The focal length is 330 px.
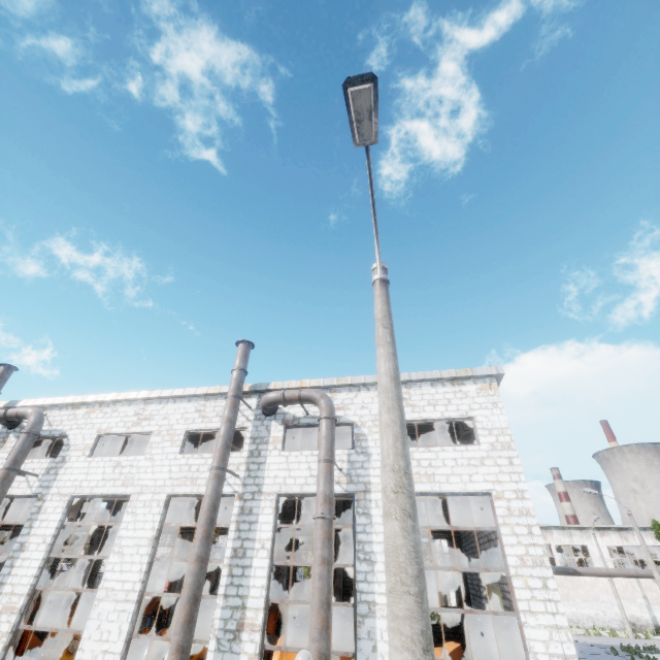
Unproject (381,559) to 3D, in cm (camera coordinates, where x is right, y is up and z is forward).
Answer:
(160, -717, 1031)

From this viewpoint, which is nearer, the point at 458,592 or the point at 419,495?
the point at 419,495

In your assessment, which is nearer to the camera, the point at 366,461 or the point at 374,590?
the point at 374,590

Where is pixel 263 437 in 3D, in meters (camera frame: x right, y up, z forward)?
(-2.71, -4.39, 13.45)

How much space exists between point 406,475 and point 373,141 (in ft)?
15.0

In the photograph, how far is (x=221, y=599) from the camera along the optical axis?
416 inches

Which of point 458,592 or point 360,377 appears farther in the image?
point 458,592

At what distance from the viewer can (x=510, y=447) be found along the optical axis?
1141cm

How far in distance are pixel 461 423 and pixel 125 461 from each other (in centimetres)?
1576

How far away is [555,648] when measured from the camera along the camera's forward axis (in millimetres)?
8492

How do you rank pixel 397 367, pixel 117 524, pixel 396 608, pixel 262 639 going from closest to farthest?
pixel 396 608, pixel 397 367, pixel 262 639, pixel 117 524

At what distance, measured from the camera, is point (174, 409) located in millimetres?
15102

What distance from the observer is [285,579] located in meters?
25.4

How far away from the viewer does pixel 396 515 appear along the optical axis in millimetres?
3342

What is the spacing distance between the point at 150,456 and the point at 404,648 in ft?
46.6

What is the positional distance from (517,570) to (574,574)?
2334 centimetres

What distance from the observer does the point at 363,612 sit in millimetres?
9672

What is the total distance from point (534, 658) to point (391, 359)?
10.0m

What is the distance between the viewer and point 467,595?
73.8 ft

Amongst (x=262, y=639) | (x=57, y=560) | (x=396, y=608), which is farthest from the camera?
(x=57, y=560)

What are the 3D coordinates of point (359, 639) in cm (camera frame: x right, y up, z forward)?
(83, -877, 934)

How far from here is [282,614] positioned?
73.3 ft

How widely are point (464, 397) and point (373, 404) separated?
11.5 ft
